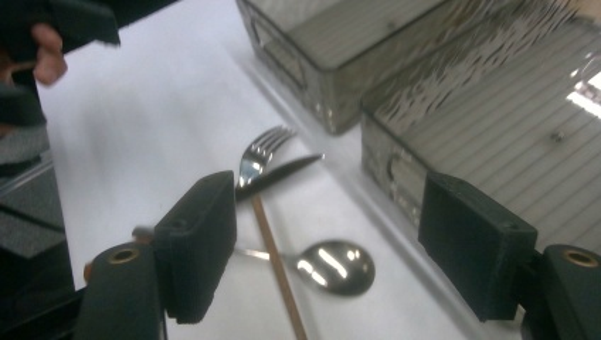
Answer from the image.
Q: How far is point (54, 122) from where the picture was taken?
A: Around 33.4 cm.
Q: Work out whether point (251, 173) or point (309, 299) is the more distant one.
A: Point (251, 173).
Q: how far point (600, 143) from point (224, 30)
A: Around 36.7 cm.
